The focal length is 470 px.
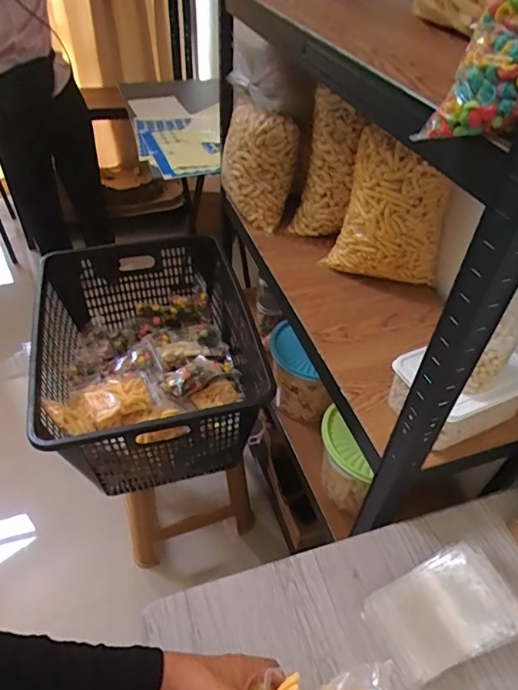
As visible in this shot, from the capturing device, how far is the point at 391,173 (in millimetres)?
837

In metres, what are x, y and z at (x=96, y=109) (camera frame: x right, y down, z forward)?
(-0.733, -1.063, 2.133)

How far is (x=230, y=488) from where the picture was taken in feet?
4.38

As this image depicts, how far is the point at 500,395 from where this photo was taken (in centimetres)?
66.0

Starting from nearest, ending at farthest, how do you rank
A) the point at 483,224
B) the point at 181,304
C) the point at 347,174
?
1. the point at 483,224
2. the point at 347,174
3. the point at 181,304

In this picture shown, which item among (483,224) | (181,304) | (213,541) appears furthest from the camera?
(213,541)

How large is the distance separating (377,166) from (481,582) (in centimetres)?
67.3

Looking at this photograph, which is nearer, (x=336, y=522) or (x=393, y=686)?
(x=393, y=686)

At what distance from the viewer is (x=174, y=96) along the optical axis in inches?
69.56

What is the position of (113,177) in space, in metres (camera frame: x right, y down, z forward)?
(-0.785, -0.905, 2.548)

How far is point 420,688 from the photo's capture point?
57.1cm

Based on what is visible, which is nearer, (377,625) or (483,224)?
(483,224)

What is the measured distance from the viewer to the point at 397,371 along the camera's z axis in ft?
2.34

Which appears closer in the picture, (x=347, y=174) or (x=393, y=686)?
(x=393, y=686)

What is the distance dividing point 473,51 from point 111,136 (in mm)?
2440

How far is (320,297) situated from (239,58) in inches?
23.09

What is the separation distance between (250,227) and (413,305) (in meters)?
0.42

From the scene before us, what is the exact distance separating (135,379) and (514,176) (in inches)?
30.36

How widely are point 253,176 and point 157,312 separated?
0.44 meters

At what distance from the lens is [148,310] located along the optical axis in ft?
4.16

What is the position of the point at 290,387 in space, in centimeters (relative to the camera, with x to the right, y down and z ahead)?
(7.2, 9.8, 109.2)

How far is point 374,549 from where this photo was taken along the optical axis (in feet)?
2.28

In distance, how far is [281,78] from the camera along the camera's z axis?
0.91 meters
